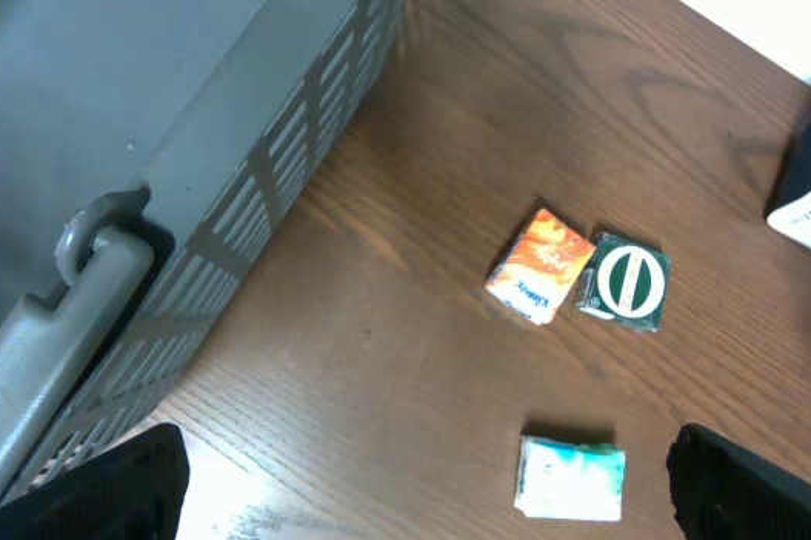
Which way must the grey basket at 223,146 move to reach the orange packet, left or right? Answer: Right
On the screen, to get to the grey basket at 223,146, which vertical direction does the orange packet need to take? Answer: Up
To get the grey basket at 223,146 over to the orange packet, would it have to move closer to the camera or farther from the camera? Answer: Farther
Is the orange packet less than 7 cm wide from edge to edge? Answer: Yes
